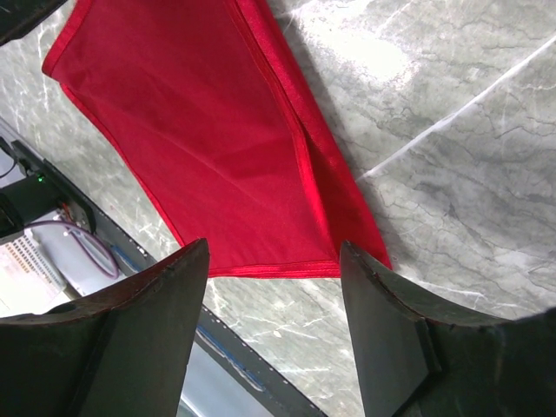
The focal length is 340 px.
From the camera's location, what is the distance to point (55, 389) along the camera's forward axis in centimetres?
5.7

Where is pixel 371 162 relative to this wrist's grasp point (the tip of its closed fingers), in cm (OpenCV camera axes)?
(4.9, -4.1, 2.2)

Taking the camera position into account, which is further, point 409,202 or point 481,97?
point 409,202

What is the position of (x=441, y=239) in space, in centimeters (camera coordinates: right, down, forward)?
(7.8, 1.6, 17.0)

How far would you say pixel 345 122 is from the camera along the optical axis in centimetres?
16.9

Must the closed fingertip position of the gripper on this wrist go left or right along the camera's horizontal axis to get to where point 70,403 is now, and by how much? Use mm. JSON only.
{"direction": "left", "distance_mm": 34}

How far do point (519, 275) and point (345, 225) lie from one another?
0.277 feet

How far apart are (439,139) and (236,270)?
8.44 inches

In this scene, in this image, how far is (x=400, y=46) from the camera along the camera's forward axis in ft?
0.448

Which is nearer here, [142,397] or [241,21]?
[142,397]

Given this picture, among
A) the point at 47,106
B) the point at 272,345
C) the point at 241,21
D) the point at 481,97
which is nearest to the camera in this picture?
the point at 481,97

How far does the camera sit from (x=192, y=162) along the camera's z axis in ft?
0.856

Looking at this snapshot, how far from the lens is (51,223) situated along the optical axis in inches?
20.01

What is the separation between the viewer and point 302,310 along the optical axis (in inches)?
11.13

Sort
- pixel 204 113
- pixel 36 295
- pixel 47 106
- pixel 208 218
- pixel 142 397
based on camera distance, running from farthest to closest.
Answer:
1. pixel 36 295
2. pixel 47 106
3. pixel 208 218
4. pixel 204 113
5. pixel 142 397

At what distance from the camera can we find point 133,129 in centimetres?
29.1

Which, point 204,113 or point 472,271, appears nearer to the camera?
point 472,271

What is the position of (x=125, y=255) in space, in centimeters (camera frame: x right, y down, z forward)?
(-23.3, 7.2, 49.9)

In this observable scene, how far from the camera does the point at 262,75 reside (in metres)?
0.173

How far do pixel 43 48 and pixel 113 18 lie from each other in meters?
0.156

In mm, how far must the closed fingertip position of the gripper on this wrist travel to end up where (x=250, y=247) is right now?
128

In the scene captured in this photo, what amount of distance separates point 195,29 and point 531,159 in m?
0.175

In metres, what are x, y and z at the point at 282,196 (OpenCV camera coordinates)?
(-0.001, -0.006, 0.215)

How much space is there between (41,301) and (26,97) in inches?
33.51

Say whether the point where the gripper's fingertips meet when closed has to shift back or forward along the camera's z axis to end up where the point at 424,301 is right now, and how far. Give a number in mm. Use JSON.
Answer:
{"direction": "back", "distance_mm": 67}

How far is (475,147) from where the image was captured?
138mm

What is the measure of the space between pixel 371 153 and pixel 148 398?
5.37 inches
